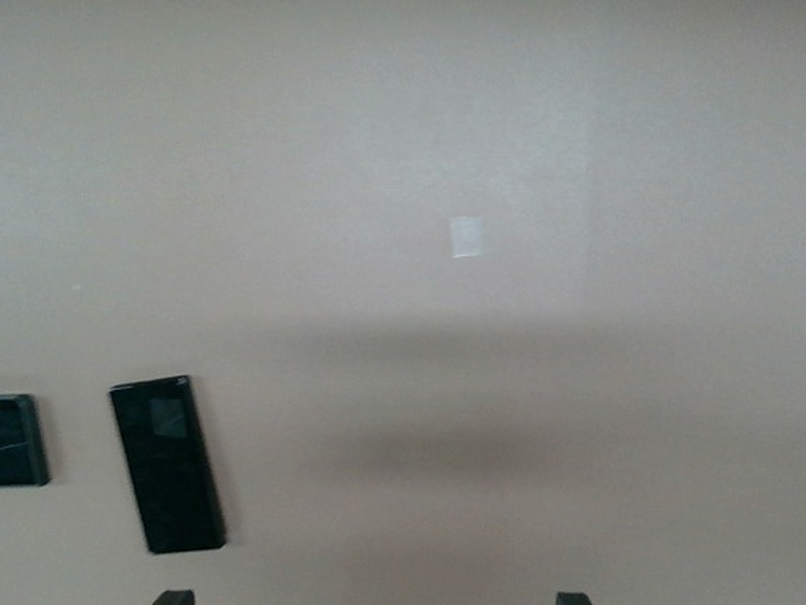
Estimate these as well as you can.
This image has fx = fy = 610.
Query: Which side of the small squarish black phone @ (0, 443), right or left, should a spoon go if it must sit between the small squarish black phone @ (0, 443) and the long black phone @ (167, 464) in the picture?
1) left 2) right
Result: 2
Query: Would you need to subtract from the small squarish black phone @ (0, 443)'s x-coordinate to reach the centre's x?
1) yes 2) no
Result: 2
